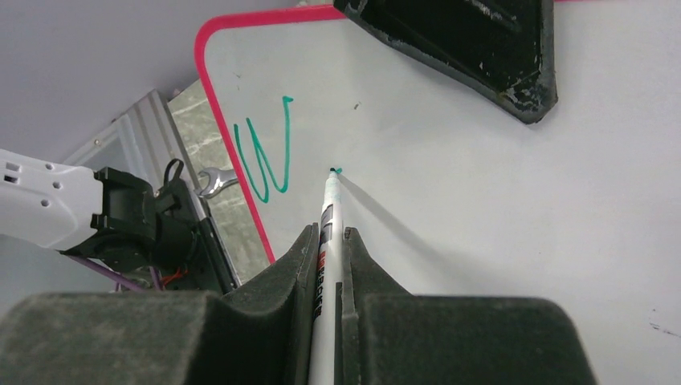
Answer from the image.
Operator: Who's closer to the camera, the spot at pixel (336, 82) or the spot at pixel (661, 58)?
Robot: the spot at pixel (661, 58)
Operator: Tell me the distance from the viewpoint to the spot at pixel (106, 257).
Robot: about 12.9 in
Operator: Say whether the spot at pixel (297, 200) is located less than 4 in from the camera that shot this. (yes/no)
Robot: no
